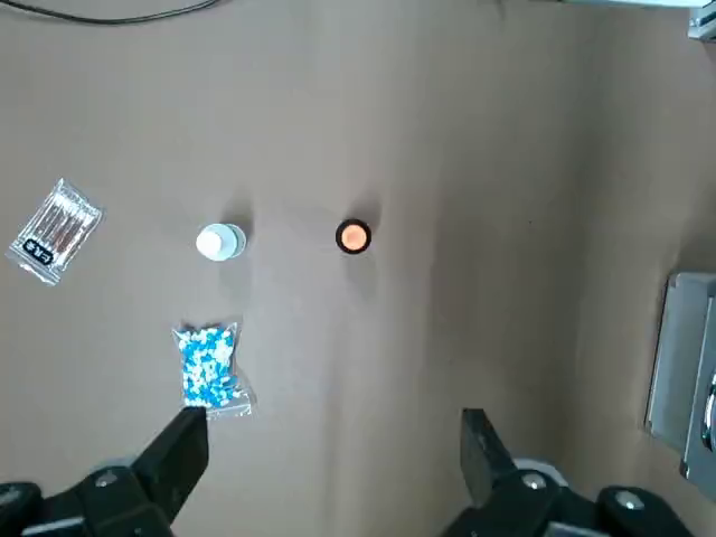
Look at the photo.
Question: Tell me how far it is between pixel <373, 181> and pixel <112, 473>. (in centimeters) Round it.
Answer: 53

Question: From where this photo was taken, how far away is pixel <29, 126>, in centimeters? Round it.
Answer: 57

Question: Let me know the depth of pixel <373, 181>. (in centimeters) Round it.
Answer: 60

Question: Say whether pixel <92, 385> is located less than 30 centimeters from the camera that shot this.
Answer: no

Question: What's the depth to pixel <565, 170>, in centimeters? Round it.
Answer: 61

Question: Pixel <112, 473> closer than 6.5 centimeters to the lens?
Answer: no

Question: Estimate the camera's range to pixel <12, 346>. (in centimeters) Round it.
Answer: 60

